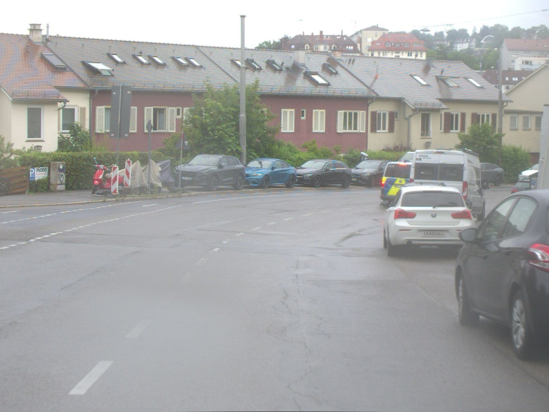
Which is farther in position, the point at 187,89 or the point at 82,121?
the point at 187,89

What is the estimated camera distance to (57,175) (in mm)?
45543

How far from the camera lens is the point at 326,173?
200 ft

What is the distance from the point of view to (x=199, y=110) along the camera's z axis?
2728 inches

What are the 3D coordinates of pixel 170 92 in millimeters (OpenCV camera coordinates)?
(-5984, -6515, 67709)

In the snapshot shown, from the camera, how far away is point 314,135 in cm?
7615

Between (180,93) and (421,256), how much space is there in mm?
46138

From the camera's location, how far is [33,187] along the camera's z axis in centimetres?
4495

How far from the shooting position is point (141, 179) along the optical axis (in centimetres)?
4490

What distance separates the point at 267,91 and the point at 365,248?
121 ft

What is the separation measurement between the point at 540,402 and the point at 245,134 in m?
53.0

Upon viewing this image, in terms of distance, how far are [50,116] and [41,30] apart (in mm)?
7673

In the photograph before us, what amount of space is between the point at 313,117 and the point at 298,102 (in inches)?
67.9

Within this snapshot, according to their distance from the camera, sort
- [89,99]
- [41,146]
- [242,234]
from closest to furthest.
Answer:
[242,234]
[41,146]
[89,99]

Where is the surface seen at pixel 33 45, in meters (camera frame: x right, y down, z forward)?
(-13.31, -8.83, 64.98)

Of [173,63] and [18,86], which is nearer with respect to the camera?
[18,86]

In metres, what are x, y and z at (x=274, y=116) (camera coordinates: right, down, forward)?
(0.00, -4.68, 61.61)

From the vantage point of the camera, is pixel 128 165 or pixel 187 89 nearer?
pixel 128 165

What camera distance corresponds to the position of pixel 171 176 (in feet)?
161

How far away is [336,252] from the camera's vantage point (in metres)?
24.1

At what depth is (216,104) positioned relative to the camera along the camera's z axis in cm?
6332

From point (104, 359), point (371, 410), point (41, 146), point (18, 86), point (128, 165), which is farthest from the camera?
point (18, 86)

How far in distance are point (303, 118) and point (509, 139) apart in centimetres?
1476
